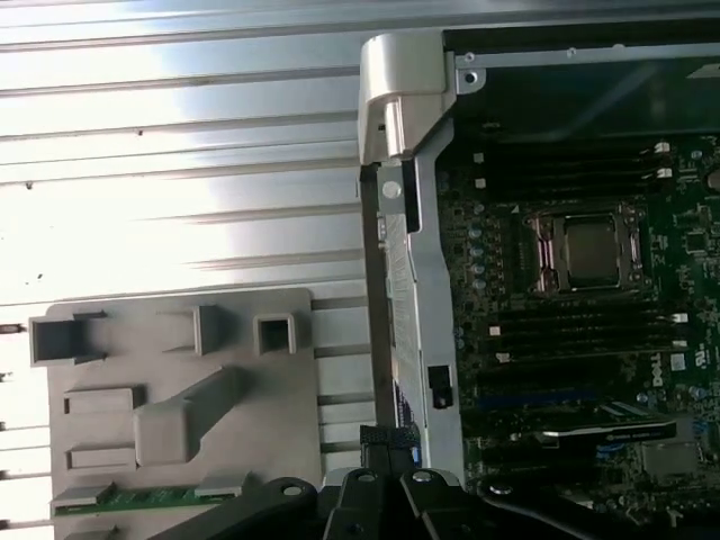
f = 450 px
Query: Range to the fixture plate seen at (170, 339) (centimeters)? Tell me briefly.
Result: From the lens, the fixture plate seen at (170, 339) is about 36.1 cm away.
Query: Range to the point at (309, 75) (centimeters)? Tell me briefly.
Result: From the lens, the point at (309, 75) is about 37.9 cm away.
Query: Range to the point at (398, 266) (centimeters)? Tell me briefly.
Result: From the lens, the point at (398, 266) is about 26.1 cm away.
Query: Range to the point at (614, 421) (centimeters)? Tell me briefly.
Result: From the lens, the point at (614, 421) is about 28.9 cm away.
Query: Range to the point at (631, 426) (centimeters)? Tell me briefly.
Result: From the lens, the point at (631, 426) is about 28.6 cm away.
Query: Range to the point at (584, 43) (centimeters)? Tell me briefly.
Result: From the lens, the point at (584, 43) is about 21.4 cm away.
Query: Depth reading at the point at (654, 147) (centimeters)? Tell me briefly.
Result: In this image, the depth of the point at (654, 147) is roughly 35.1 cm.
